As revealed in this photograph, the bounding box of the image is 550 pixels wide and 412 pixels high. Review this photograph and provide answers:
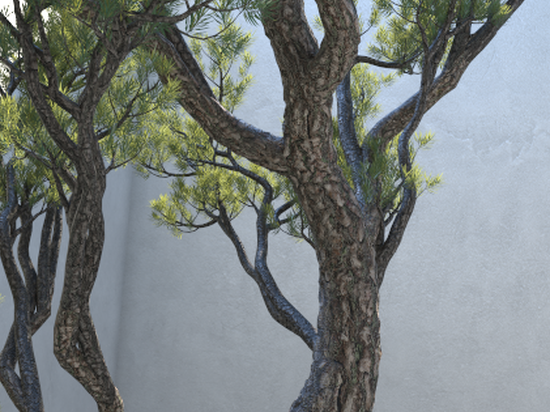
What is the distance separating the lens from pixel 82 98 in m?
1.88

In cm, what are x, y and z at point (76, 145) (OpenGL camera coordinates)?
(-32, 10, -194)

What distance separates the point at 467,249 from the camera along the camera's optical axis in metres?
5.07

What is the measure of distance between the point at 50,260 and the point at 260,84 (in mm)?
2736

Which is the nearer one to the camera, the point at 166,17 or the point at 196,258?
the point at 166,17

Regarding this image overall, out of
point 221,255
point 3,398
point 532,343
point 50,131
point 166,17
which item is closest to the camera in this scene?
point 166,17

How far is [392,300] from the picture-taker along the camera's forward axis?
5.13 meters

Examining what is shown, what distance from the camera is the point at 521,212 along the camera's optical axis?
5021 millimetres

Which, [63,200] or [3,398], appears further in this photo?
[3,398]

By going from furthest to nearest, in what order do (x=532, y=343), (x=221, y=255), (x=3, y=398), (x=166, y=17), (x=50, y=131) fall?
(x=221, y=255), (x=532, y=343), (x=3, y=398), (x=50, y=131), (x=166, y=17)

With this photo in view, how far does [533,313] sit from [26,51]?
355cm

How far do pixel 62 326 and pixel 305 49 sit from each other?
2.23ft

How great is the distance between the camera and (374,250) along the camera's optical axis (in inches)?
90.5

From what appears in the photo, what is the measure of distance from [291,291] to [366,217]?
9.57 feet

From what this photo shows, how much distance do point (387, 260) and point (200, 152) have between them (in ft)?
3.19

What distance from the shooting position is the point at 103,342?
5313 mm

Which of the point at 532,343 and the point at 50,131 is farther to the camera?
the point at 532,343

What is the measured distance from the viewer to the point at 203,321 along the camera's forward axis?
17.6ft

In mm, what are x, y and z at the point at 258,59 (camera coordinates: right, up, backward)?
(-76, 677, -5454)

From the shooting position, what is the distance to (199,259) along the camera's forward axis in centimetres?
540

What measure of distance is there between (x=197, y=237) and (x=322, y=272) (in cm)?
317

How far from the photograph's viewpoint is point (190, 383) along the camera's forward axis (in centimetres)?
534

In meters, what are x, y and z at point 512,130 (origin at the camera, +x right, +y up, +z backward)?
(1.05, 0.33, -5.08)
